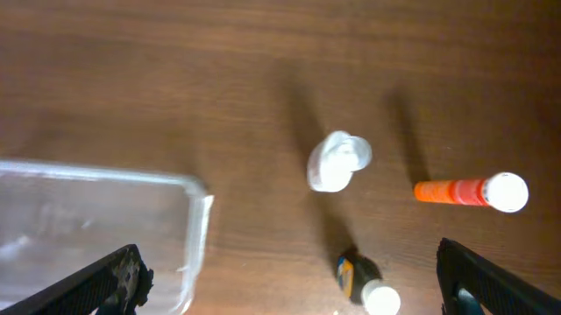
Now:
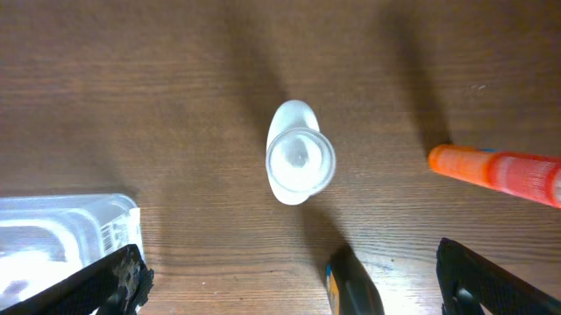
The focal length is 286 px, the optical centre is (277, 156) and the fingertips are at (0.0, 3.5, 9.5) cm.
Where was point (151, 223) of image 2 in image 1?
[213, 211]
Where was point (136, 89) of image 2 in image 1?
[222, 117]
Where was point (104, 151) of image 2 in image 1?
[192, 155]
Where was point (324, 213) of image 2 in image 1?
[340, 221]
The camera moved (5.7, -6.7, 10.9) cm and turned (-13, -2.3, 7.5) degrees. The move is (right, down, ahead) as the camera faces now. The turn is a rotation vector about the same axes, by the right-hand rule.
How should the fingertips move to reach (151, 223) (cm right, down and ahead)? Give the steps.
Match in image 1: (213, 211)
Lens distortion: small
With the camera's turn undone = (213, 211) rotated by (13, 2.3, -7.5) degrees = (229, 152)
Parallax in x = 229 - 151 = 78 px
Pixels from centre = 229 - 277 = -48 px
Depth = (focal length · move right - pixels from centre · move ahead) / parallax = (286 · 5.7 - (-48) · 10.9) / 78 = (1630.2 - (-523.2)) / 78 = 2153.4 / 78 = 27.6 cm
Right of the camera ≈ -12.4 cm
Down from the camera ≈ 6.5 cm
From the fingertips = (right, down, depth) - fingertips = (-12.4, 6.5, 27.6) - (0.0, 3.5, 9.5) = (-12.4, 3.0, 18.1) cm
If I closed now, would that point be between the fingertips? no
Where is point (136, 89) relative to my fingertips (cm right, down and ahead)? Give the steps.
Match in image 1: (222, 117)
Lens distortion: small
With the camera's turn undone = (222, 117) rotated by (13, 2.3, -7.5) degrees = (222, 56)
Parallax in x = 222 - 136 = 86 px
Pixels from centre = 222 - 277 = -55 px
Depth = (focal length · move right - pixels from centre · move ahead) / parallax = (286 · 5.7 - (-55) · 10.9) / 86 = (1630.2 - (-599.5)) / 86 = 2229.7 / 86 = 25.9 cm
Right of the camera ≈ -13.0 cm
Down from the camera ≈ -6.1 cm
From the fingertips = (right, down, depth) - fingertips = (-13.0, -6.1, 25.9) - (0.0, 3.5, 9.5) = (-13.0, -9.6, 16.4) cm
If I closed now, would that point be between the fingertips? no
